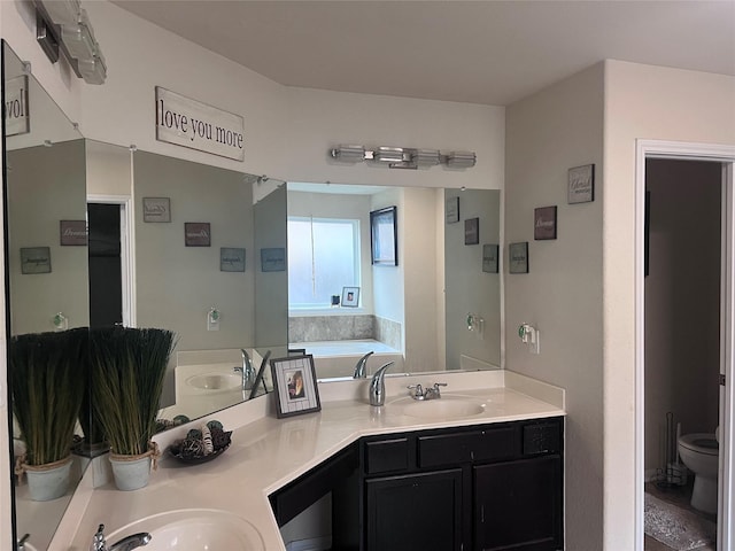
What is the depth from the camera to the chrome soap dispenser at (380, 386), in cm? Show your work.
Edges: (385, 362), (376, 406)
Physical size across the view ≈ 23.1 cm
Size in the image = √((385 − 376)² + (406 − 362)²) = 45 px
Focal length ≈ 520 px
Distance from the camera = focal length × physical size / size in the image = 520 × 23.1 / 45 = 266.9 cm
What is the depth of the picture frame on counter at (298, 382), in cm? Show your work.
Edges: (289, 356), (298, 415)
Physical size across the view ≈ 29.0 cm
Size in the image = √((298 − 289)² + (415 − 356)²) = 60 px
Distance from the camera = focal length × physical size / size in the image = 520 × 29.0 / 60 = 251.3 cm
